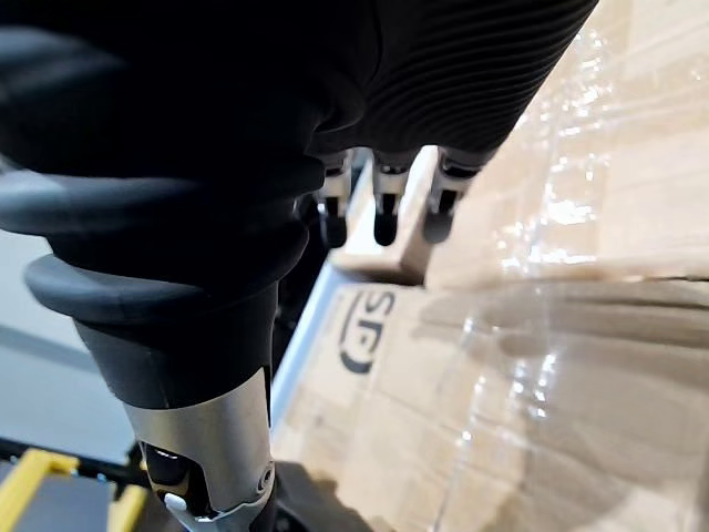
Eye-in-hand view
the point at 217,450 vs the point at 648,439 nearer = The point at 217,450
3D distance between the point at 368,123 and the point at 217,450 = 86 millimeters
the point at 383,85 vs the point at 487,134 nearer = The point at 383,85
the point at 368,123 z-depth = 83 millimeters
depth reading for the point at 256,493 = 96 millimeters
